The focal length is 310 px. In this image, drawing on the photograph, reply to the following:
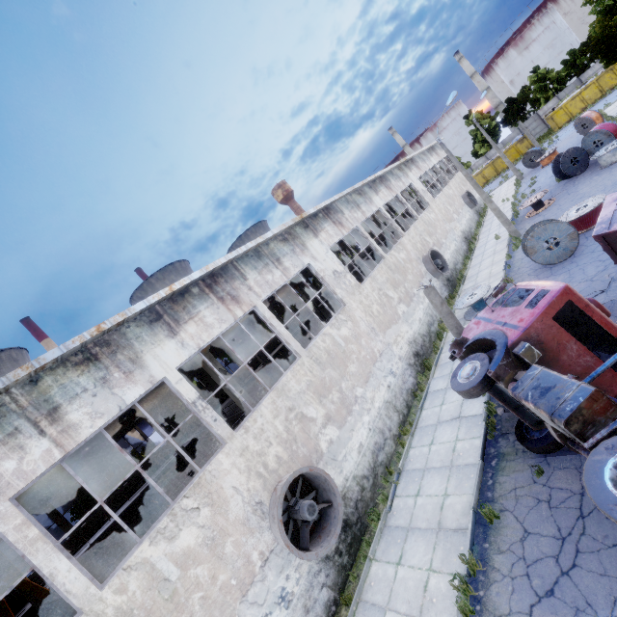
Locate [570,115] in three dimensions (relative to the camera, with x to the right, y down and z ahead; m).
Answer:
(36.51, -26.96, 43.03)

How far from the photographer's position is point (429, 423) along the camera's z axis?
40.0 feet

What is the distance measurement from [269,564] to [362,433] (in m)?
5.20

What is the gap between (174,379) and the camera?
29.1 ft

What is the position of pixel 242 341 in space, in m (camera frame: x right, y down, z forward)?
(-6.14, 3.09, 28.67)

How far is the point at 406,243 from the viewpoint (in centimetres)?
2125

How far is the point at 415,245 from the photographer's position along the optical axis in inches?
866

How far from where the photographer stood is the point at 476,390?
7.67 metres

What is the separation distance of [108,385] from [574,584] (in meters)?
10.6

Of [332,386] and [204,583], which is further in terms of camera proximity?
[332,386]

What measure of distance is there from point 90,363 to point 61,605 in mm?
16144

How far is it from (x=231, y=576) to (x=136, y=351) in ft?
20.4

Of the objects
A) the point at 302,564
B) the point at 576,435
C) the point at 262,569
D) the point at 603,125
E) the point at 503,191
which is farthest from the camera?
the point at 503,191

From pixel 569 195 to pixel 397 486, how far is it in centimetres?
2291

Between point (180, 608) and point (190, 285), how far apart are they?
8333mm

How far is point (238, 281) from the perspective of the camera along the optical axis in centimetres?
1169

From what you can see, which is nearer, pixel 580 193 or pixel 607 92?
pixel 580 193

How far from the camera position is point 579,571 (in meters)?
5.68

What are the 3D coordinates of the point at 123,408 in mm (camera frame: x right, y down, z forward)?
(-4703, 2542, 7859)

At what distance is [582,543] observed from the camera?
597 centimetres

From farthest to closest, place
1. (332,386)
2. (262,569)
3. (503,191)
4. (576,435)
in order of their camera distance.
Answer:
1. (503,191)
2. (332,386)
3. (262,569)
4. (576,435)

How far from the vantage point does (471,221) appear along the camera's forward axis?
32.3 meters

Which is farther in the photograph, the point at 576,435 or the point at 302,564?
the point at 302,564
